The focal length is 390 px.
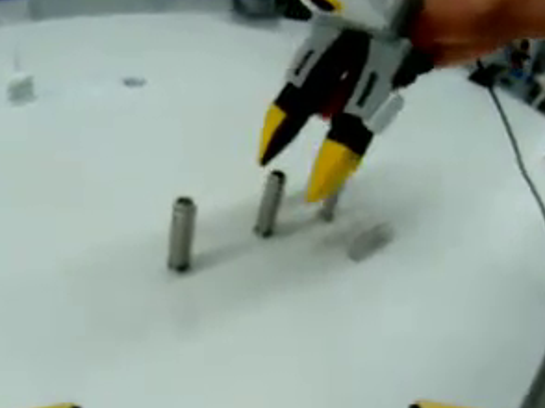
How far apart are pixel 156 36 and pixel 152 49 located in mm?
123

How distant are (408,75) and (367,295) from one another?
162 mm

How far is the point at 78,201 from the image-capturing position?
0.298 metres

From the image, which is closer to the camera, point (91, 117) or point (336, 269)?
point (336, 269)

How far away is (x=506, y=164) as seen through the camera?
0.647 m

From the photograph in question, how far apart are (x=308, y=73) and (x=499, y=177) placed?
0.459 m

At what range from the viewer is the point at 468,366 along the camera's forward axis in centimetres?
24.8

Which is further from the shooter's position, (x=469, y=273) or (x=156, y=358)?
(x=469, y=273)

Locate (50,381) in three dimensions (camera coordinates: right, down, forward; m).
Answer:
(-0.119, 0.095, 0.173)

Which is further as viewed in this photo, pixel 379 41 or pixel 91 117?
pixel 91 117

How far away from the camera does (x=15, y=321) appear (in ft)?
0.638

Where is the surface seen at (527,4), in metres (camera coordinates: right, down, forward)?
(0.189, -0.147, 0.217)

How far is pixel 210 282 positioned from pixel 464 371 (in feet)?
0.643

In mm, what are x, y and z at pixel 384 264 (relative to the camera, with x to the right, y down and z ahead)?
(96, 50, 323)

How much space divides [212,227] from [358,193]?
6.79 inches

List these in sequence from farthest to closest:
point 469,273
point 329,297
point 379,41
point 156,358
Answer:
point 469,273 > point 329,297 > point 379,41 > point 156,358

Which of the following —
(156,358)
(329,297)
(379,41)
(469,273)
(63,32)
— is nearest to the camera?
(156,358)

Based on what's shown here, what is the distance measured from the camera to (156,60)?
0.639m

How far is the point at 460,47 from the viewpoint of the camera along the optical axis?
0.832 feet

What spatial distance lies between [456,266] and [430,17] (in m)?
0.227

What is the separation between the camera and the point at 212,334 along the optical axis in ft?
0.748

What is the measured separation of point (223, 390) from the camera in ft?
0.654

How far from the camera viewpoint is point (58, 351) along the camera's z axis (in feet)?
0.621
